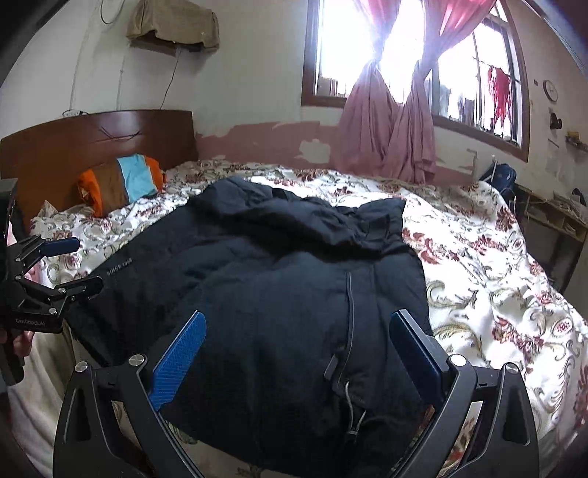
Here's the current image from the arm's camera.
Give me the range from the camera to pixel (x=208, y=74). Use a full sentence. The range from the camera to pixel (x=208, y=74) is 128.7 centimeters.
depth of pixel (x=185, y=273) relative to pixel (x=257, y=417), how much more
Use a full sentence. Pixel (x=185, y=273) is more remote from the camera than pixel (x=257, y=417) by 15.3 centimeters.
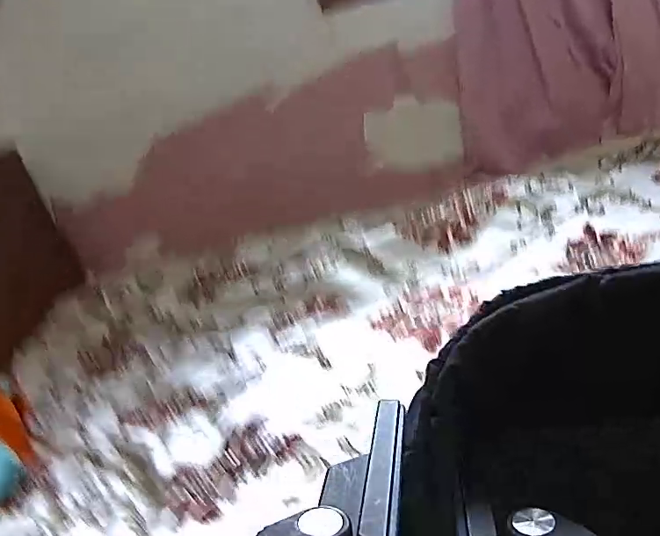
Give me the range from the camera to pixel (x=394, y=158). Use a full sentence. The range from the camera to pixel (x=394, y=158) is 120.1 centimeters.
